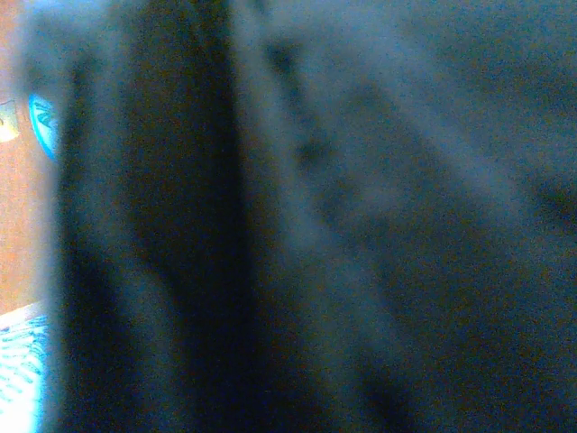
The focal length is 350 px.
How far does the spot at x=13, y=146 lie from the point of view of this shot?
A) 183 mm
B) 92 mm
A
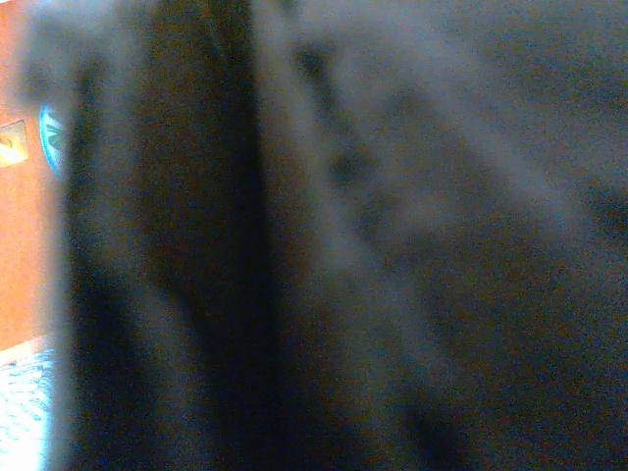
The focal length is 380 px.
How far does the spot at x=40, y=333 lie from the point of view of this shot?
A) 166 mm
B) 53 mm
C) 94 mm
A
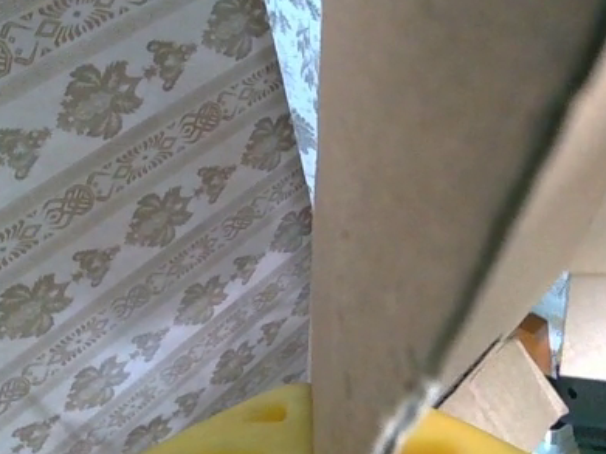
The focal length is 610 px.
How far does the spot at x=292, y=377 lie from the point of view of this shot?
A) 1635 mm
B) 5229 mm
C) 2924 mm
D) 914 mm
D
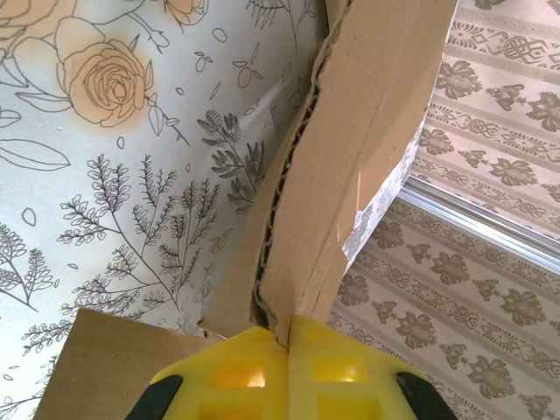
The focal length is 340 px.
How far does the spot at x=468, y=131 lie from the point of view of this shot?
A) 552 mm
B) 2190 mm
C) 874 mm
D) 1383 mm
A
